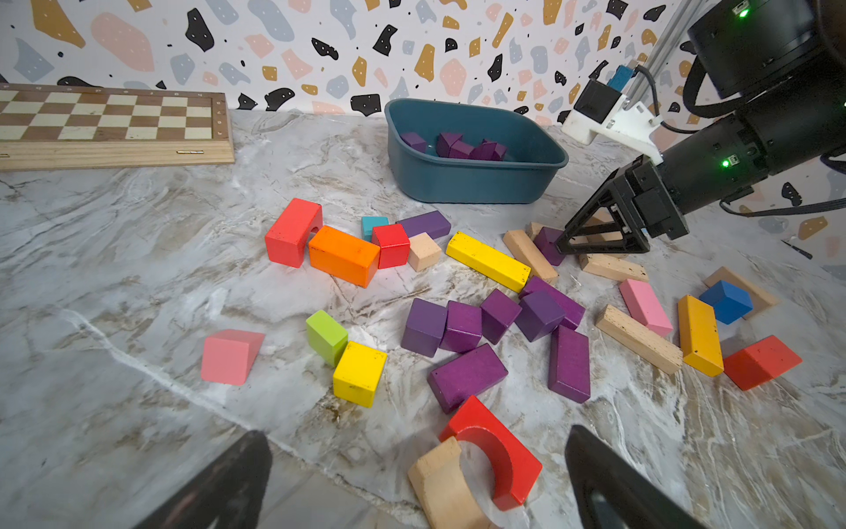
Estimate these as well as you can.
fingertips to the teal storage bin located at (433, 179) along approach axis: 30 centimeters
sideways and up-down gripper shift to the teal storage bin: right by 2 centimeters; up by 2 centimeters
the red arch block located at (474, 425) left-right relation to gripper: right
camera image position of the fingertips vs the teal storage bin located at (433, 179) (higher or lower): lower
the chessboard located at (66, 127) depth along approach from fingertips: 25 centimeters
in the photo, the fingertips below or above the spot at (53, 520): above
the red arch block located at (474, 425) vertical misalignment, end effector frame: down by 8 centimeters
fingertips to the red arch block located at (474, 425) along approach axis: 7 centimeters
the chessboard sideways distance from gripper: left by 34 centimeters
